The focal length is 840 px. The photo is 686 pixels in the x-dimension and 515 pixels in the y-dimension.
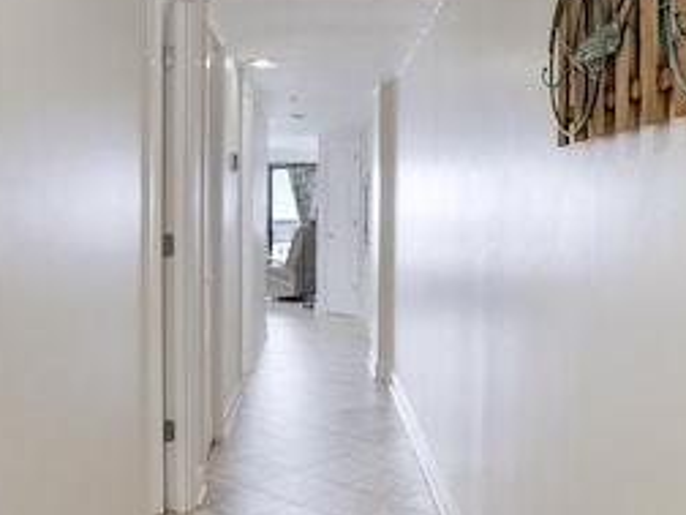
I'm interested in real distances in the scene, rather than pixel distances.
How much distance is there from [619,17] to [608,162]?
262 millimetres

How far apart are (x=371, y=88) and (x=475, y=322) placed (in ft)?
14.1

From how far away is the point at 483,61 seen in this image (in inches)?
111

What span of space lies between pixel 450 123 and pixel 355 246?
6518 mm

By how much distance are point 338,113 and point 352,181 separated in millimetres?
1492

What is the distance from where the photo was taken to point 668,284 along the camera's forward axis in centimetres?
129

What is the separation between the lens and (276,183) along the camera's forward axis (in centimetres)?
1515

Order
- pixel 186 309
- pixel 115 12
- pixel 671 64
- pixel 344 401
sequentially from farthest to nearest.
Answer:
pixel 344 401 > pixel 186 309 > pixel 115 12 > pixel 671 64

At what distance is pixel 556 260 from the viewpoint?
189 centimetres

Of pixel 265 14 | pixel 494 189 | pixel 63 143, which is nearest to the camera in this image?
pixel 63 143

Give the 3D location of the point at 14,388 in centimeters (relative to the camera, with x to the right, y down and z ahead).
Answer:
(-57, 22, 144)

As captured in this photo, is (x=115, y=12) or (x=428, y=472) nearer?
(x=115, y=12)

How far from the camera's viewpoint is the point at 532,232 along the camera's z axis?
6.94 feet

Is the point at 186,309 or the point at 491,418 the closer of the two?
the point at 491,418

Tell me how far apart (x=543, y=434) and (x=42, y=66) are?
4.53 ft

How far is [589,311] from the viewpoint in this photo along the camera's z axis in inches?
65.6

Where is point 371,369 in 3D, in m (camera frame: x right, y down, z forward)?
(0.22, 0.86, 6.54)

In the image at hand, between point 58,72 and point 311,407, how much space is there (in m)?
4.00

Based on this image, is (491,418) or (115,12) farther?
(491,418)

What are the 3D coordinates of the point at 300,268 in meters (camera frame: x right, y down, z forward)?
(-0.62, 0.15, 12.13)

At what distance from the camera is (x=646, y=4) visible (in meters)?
1.32

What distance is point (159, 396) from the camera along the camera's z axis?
3.23m

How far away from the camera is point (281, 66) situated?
578 centimetres
